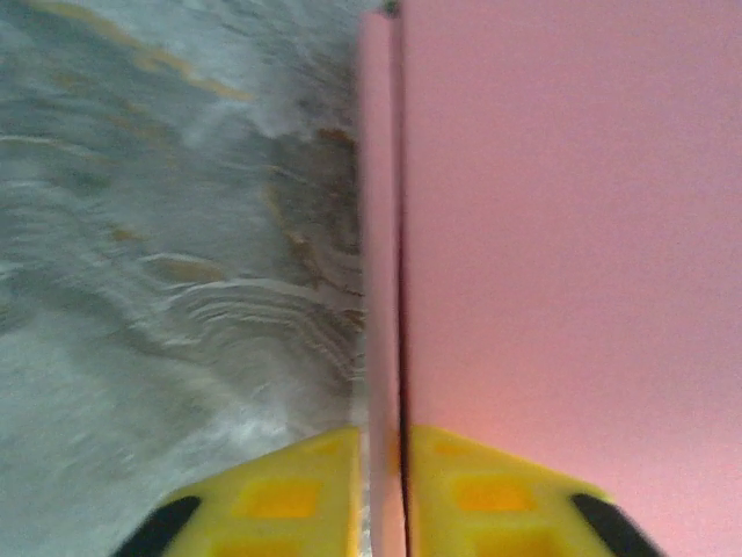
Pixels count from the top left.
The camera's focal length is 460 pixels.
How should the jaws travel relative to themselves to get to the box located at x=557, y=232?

5 cm to the right; 3 cm up; 5 cm forward

